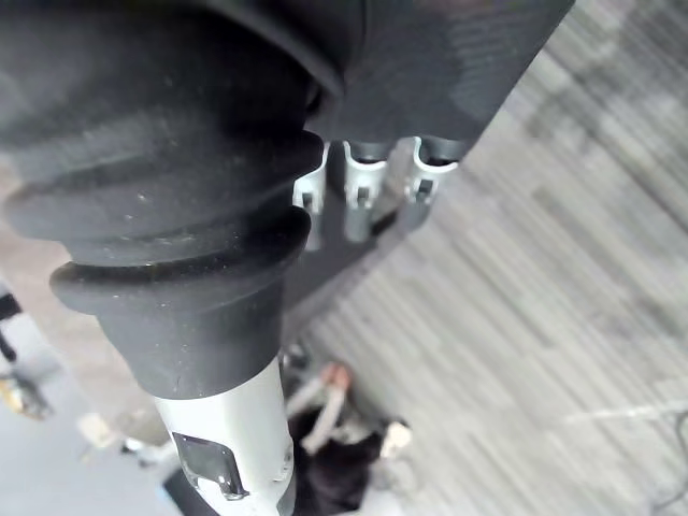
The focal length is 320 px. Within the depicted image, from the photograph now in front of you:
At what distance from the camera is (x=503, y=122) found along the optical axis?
2.239 ft

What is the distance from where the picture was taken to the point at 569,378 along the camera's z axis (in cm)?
87.6

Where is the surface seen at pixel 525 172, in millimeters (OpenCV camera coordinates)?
(408, -213, 701)

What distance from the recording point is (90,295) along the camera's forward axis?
0.184 ft

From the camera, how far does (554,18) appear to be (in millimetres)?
70

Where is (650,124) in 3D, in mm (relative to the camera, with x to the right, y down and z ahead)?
(526, -246, 533)

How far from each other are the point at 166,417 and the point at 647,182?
0.796m

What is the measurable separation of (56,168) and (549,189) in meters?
0.820

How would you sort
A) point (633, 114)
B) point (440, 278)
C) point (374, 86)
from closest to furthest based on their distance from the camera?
point (374, 86) → point (633, 114) → point (440, 278)

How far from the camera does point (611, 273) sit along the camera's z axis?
684 millimetres

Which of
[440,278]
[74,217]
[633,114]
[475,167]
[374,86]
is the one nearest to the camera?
[74,217]

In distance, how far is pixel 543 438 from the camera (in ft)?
3.363

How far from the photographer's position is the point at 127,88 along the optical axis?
4.0 cm

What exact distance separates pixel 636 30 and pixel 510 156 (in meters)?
0.265

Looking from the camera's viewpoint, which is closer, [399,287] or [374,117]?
[374,117]

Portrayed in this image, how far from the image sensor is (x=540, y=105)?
0.627m

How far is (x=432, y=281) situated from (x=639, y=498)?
0.843 m

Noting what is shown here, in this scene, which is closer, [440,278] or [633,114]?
[633,114]

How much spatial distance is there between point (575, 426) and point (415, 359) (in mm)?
507

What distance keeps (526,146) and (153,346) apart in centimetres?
79.8

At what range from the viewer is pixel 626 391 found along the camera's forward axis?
790 millimetres

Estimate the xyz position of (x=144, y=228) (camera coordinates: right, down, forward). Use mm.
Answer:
(-29, -7, 50)

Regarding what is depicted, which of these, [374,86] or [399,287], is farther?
[399,287]
